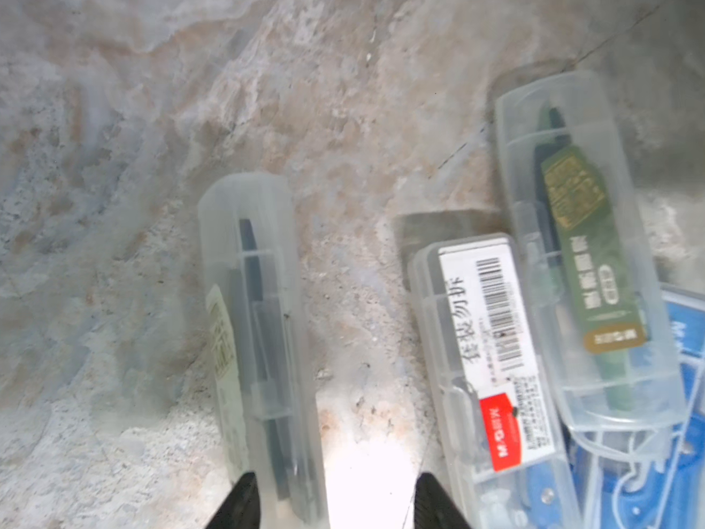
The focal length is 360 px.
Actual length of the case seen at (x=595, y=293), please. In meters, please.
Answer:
0.138 meters
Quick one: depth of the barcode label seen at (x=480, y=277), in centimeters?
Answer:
13.5 centimeters
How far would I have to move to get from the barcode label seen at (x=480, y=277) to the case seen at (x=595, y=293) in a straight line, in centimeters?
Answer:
4.5 centimeters
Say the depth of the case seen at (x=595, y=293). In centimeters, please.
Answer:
13.7 centimeters
